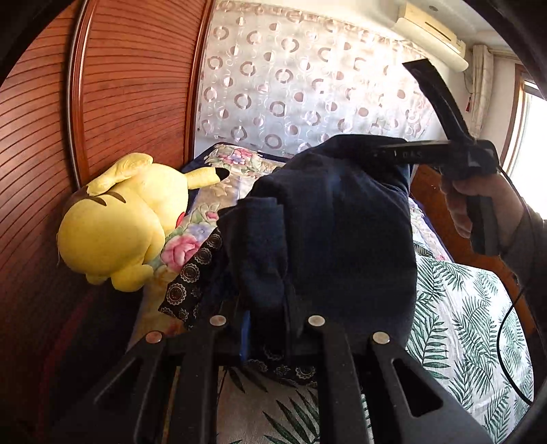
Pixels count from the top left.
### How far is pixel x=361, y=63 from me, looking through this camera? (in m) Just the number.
1.281

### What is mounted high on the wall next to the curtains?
An air conditioner is mounted high on the wall beside the curtains.

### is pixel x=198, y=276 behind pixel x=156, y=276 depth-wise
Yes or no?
no

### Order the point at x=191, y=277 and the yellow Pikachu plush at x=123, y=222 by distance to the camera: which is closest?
point at x=191, y=277

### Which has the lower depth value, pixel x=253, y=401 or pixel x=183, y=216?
pixel x=253, y=401

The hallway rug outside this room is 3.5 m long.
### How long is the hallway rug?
The hallway rug is 3.5 m long.

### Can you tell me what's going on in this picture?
In a bedroom, a hand-held gripper is holding up a piece of dark cloth over a bed with patterned covers, while a person's hand grips a similar black device on the right.

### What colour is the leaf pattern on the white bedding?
Dark green

